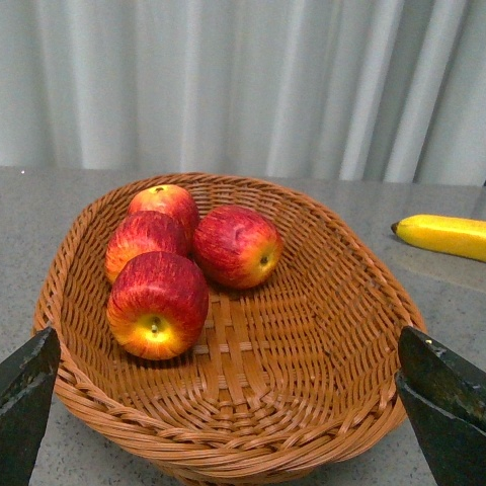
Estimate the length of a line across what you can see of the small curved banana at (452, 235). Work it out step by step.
True size ≈ 4.0 cm
Edge pixels: (449, 253), (457, 218)
Apparent size = √((457 − 449)² + (253 − 218)²) = 36 px
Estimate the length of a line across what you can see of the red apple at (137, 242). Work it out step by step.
True size ≈ 6.4 cm
Edge pixels: (105, 254), (180, 227)
Apparent size = √((180 − 105)² + (254 − 227)²) = 80 px
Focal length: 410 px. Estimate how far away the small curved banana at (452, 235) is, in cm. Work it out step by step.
Depth = focal length × true size ÷ apparent size = 410 × 4.0 ÷ 36 = 45.6 cm
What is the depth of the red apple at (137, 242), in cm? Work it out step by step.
Depth = focal length × true size ÷ apparent size = 410 × 6.4 ÷ 80 = 32.8 cm
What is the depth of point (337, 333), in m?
0.290
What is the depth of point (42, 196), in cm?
54.9
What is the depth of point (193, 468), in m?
0.159
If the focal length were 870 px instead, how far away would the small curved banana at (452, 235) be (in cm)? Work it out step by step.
Depth = focal length × true size ÷ apparent size = 870 × 4.0 ÷ 36 = 96.7 cm
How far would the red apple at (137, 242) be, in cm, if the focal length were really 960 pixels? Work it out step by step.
Depth = focal length × true size ÷ apparent size = 960 × 6.4 ÷ 80 = 76.8 cm
